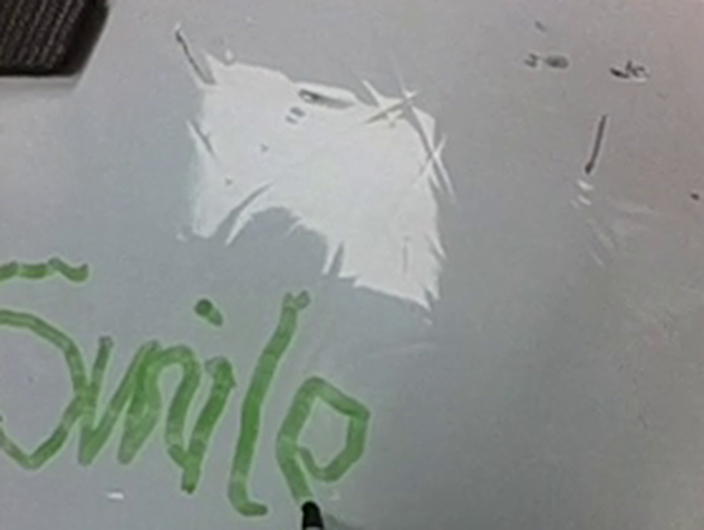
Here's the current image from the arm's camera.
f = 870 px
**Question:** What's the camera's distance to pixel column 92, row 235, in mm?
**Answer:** About 128 mm

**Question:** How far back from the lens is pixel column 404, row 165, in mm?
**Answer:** About 120 mm

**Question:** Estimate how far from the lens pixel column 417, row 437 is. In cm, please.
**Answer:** About 12.4 cm

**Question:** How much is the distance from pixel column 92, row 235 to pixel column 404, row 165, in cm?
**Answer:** About 4.8 cm

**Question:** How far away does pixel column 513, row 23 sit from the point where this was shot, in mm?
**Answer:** About 114 mm

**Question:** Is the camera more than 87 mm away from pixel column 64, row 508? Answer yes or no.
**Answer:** Yes

